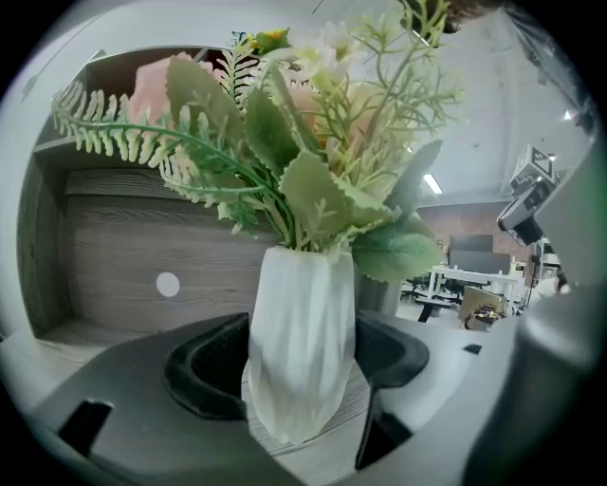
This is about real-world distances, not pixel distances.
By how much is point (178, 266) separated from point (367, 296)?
1.743ft

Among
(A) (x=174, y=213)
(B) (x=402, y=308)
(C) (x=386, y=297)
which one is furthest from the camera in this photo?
(B) (x=402, y=308)

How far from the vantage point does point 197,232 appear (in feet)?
0.773

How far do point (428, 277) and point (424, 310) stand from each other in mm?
1763

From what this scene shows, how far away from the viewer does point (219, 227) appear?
25.6cm

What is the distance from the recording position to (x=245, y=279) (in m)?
0.281

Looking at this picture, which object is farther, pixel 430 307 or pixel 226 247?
pixel 430 307

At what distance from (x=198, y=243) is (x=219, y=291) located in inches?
4.08

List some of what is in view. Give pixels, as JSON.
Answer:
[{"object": "white ribbed vase", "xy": [301, 324]}]

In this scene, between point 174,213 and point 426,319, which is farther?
point 426,319

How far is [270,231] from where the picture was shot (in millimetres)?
306

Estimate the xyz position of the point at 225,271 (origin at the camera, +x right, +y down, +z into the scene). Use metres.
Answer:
(-0.155, 0.059, 0.262)

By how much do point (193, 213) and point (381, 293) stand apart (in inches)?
21.39

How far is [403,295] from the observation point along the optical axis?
2423 millimetres

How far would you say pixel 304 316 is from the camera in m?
0.061

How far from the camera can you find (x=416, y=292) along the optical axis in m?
2.263

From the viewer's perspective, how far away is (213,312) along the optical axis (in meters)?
0.247

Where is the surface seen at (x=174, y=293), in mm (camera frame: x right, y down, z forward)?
(-247, 98, 210)
